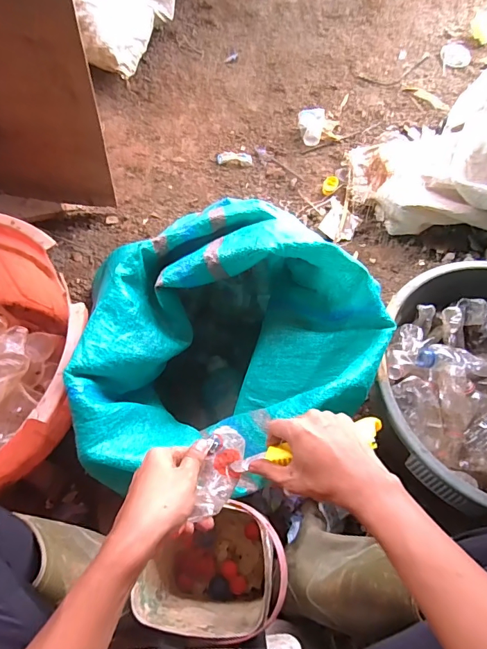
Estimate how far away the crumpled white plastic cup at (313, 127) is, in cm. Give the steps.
Edge pixels: (311, 108), (311, 147)
Actual span ≈ 10.9 cm
Span in the image = 147 − 108 = 39 px
Focal length ≈ 420 px
Distance = focal length × actual span ÷ span in the image = 420 × 10.9 ÷ 39 = 117.4 cm
